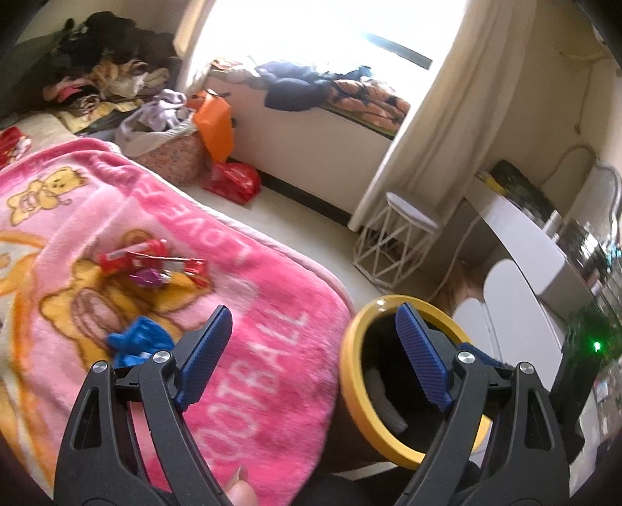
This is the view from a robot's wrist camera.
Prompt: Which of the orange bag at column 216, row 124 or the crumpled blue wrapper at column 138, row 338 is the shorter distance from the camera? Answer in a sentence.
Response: Comparing the orange bag at column 216, row 124 with the crumpled blue wrapper at column 138, row 338, the nearer to the camera is the crumpled blue wrapper.

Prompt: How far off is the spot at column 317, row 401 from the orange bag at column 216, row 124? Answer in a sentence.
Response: The distance separating the orange bag at column 216, row 124 and the spot at column 317, row 401 is roughly 143.6 centimetres.

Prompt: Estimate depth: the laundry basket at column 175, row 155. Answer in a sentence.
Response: Along the camera's viewing axis, the laundry basket at column 175, row 155 is 112.2 centimetres out.

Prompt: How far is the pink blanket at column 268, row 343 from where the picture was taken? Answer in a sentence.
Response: The z-distance from the camera to the pink blanket at column 268, row 343 is 25.0 centimetres.

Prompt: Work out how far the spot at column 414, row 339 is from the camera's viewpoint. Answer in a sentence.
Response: Looking through the camera, the spot at column 414, row 339 is about 8.8 centimetres away.

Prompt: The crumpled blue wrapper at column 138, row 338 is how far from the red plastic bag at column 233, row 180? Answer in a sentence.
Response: In the real scene, the red plastic bag at column 233, row 180 and the crumpled blue wrapper at column 138, row 338 are separated by 131.7 centimetres, point to point.

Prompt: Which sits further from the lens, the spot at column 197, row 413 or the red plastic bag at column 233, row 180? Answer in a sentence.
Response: Of the pair the red plastic bag at column 233, row 180 and the spot at column 197, row 413, the one farther out is the red plastic bag at column 233, row 180.

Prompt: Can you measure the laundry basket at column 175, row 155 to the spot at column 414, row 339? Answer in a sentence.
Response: The segment joining the laundry basket at column 175, row 155 and the spot at column 414, row 339 has a length of 142.7 centimetres.

